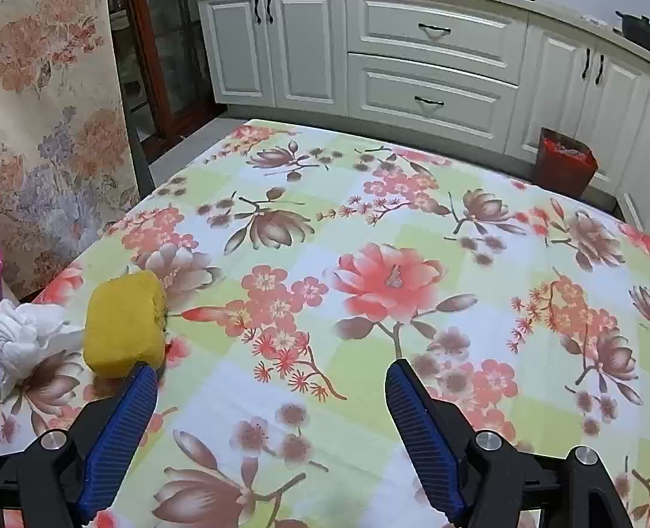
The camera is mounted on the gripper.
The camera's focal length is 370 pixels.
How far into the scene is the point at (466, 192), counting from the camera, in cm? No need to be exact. 33
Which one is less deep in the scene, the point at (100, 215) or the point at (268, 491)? point at (268, 491)
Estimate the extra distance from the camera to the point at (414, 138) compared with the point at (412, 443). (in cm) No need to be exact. 148
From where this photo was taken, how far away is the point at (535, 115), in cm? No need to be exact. 123
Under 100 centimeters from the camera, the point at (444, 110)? No.
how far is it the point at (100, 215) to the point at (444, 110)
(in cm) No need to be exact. 137
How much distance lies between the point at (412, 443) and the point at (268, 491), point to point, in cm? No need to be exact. 10
